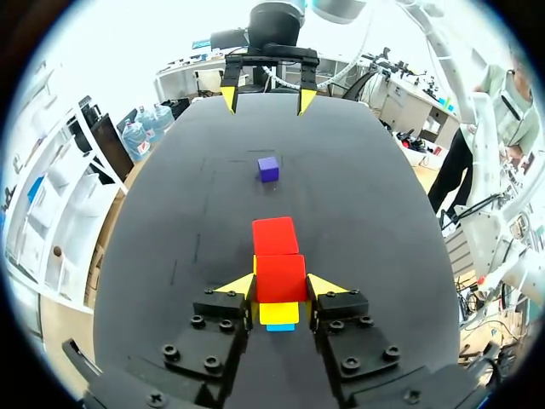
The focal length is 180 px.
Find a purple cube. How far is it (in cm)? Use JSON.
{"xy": [269, 172], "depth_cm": 30.0}
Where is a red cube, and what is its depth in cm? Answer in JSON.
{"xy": [281, 280], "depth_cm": 10.4}
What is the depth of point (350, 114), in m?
0.499
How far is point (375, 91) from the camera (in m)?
1.831
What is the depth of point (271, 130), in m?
0.413
